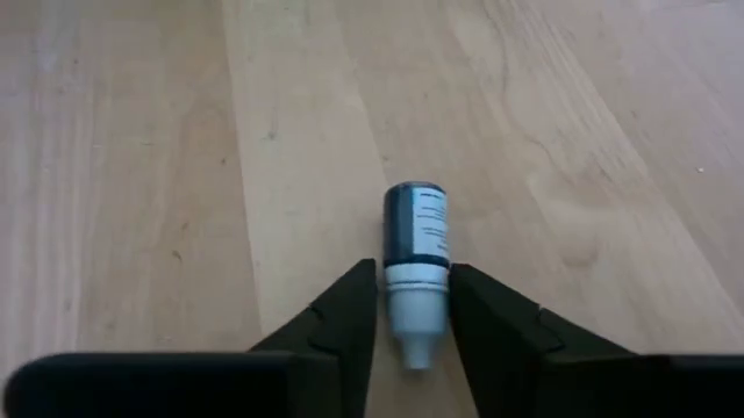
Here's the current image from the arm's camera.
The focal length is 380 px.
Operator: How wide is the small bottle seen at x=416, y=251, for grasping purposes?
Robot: I'd estimate 1.7 cm.
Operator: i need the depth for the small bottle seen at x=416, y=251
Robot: About 9.8 cm from the camera.
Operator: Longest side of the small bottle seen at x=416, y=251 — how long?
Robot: I'd put the small bottle seen at x=416, y=251 at 4.9 cm.
